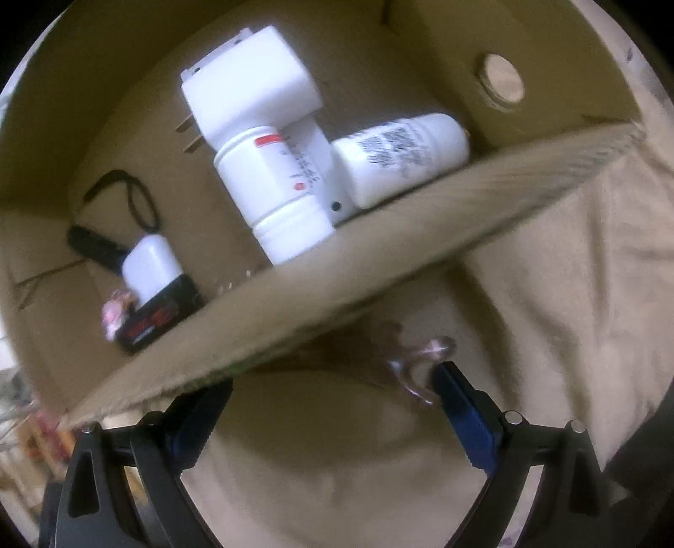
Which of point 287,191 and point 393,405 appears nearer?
point 287,191

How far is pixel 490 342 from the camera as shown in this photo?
0.101m

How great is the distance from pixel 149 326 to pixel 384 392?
0.420 ft

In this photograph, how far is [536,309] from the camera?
0.091 m

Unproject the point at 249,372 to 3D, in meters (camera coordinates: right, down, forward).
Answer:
(-0.046, 0.043, 0.128)

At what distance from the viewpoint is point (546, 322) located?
90 millimetres

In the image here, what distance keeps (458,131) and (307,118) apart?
60 millimetres

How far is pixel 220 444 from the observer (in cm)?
13.8

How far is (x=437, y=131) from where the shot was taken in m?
0.072

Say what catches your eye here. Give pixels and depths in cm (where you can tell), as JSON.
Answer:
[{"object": "beige bed sheet", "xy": [548, 261], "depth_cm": 9.1}, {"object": "open brown cardboard box", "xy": [337, 295]}]

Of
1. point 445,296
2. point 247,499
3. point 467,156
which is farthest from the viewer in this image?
point 247,499

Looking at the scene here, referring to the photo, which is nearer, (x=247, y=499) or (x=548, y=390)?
(x=548, y=390)

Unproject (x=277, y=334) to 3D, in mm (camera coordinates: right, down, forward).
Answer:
(-8, 5, 33)

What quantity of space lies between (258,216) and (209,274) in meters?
0.067

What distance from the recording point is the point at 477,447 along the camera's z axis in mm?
64

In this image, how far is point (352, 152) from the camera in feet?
0.242

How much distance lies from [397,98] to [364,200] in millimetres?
68

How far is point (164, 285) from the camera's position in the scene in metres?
0.121
